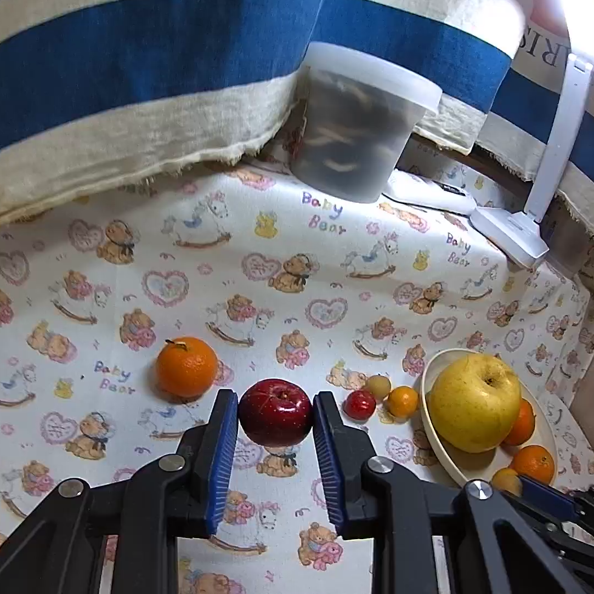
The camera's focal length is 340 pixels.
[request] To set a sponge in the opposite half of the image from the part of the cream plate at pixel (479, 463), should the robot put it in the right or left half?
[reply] Left.
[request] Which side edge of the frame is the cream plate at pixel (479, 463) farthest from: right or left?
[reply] Left.
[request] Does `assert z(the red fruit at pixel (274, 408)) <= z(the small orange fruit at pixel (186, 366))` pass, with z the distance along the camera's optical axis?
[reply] Yes.
